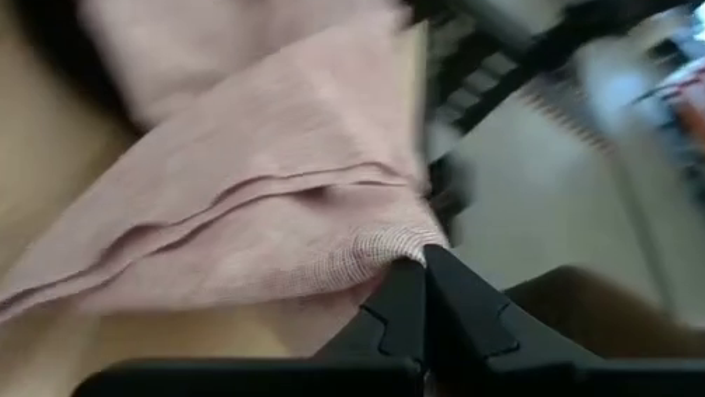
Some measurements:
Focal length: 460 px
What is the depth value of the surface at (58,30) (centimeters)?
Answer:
I'd estimate 31.6cm.
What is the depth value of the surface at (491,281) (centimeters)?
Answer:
I'd estimate 145.8cm.
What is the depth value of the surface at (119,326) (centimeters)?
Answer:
I'd estimate 24.4cm.
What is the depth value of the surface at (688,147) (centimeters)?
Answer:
I'd estimate 290.5cm.
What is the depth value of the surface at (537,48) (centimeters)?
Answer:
I'd estimate 71.4cm.
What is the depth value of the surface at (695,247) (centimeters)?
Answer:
I'd estimate 249.5cm.
